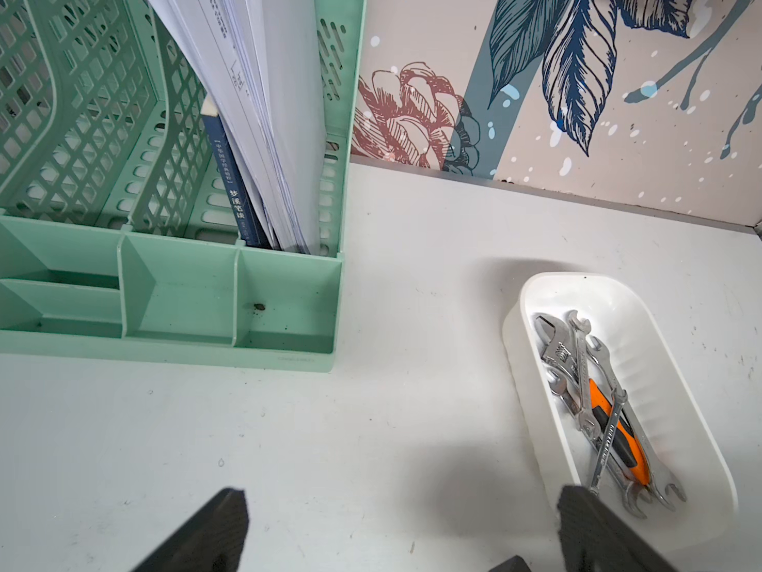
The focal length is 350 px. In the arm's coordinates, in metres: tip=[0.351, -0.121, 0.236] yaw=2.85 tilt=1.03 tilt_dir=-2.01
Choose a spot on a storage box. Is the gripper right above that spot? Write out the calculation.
Storage box: at (666, 376)
Going straight down, the gripper lands at: (336, 519)
Gap right in the image ≈ 0.324 m
Gap up in the image ≈ 0.121 m
Image right, in the arm's axes = (cos(yaw), sin(yaw)) = (cos(2.85), sin(2.85)) = (-0.958, 0.287)
Image up, in the arm's axes = (-sin(yaw), cos(yaw)) = (-0.287, -0.958)
Move = gap right × image right + gap up × image up = 0.324 × (-0.958, 0.287) + 0.121 × (-0.287, -0.958) = (-0.345, -0.023) m
Target = tip + move = (0.351, -0.121) + (-0.345, -0.023) = (0.006, -0.144) m
Distance to move = √((-0.345)² + (-0.023)²) = 0.346 m
Lined up (within 0.02 m)? 0.346 ≥ 0.02, so no
